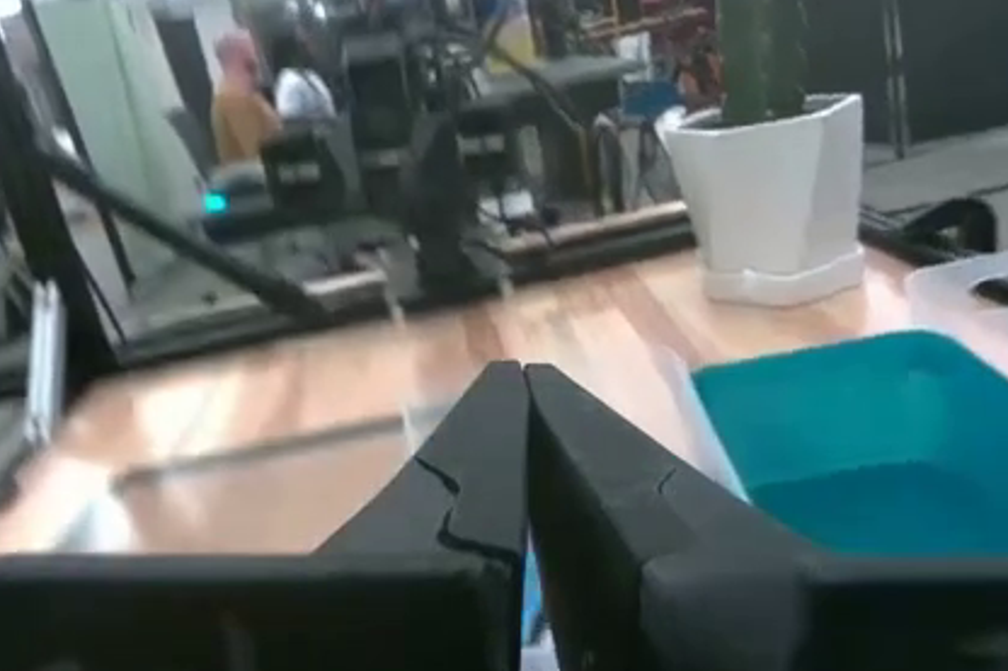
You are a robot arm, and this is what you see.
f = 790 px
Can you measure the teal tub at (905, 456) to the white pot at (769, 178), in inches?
approx. 9.8 inches
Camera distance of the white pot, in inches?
approx. 22.9 inches
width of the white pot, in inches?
approx. 5.0 inches
